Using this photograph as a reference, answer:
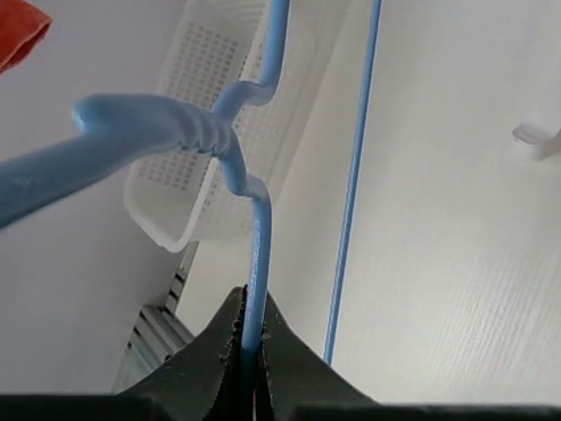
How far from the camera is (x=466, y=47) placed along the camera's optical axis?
1.618 feet

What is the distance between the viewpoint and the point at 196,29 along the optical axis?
0.79m

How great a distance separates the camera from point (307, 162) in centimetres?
63.5

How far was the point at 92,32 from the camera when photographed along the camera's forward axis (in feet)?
2.38

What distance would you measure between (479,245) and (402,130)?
149mm

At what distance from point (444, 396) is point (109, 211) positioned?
58.0 cm

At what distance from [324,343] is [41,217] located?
47.2 cm

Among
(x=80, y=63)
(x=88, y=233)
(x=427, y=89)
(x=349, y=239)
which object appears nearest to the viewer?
(x=427, y=89)

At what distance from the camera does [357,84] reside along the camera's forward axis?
59.8 centimetres

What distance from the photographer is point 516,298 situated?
40.2 cm

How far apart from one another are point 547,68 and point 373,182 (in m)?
0.19

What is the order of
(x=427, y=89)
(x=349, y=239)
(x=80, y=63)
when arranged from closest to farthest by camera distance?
(x=427, y=89)
(x=349, y=239)
(x=80, y=63)

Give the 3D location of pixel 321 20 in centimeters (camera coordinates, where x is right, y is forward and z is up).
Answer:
(5.2, 67.8, 24.4)

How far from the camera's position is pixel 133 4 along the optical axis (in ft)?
2.44

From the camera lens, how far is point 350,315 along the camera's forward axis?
525 mm

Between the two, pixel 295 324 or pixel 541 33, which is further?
pixel 295 324

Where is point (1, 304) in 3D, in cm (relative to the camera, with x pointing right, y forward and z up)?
(-42.0, 75.9, -14.2)

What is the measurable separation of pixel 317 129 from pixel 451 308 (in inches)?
11.10

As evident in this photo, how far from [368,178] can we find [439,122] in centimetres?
9.3

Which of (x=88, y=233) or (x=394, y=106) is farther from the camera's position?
(x=88, y=233)

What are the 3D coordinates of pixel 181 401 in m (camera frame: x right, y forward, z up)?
(-0.014, 0.071, -0.027)

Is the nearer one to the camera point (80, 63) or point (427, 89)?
point (427, 89)

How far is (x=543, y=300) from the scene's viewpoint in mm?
387
